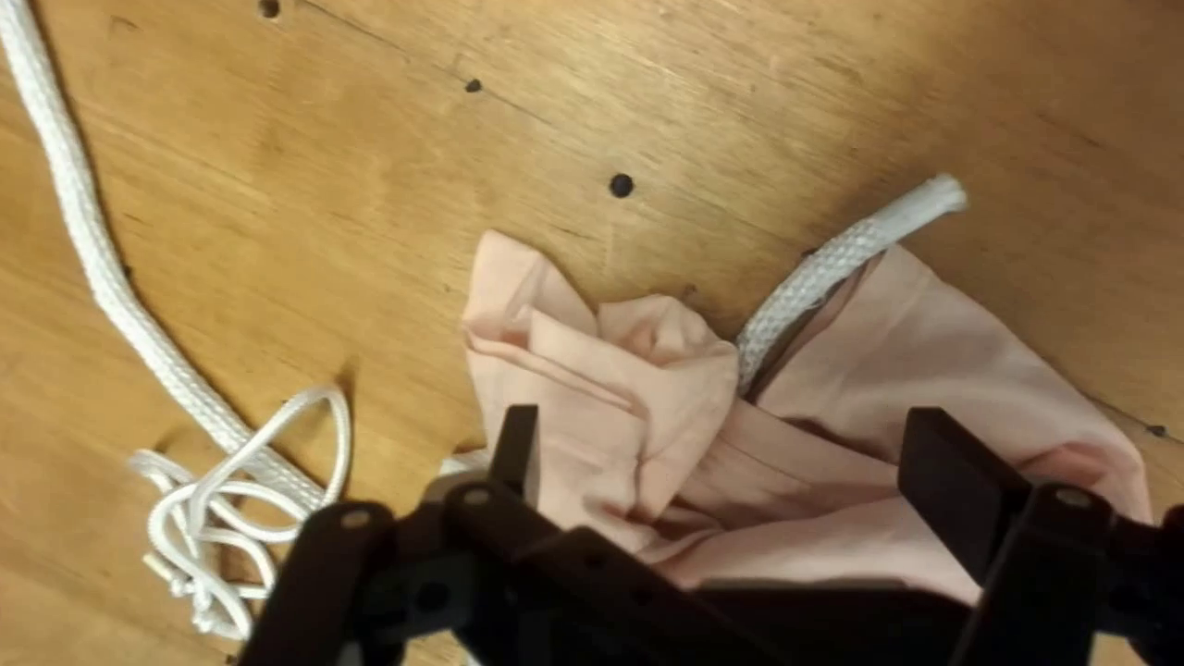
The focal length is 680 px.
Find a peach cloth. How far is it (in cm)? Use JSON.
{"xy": [737, 488], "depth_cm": 24.6}
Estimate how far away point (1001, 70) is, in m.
0.237
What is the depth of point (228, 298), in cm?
30.1
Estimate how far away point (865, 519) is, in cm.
22.3
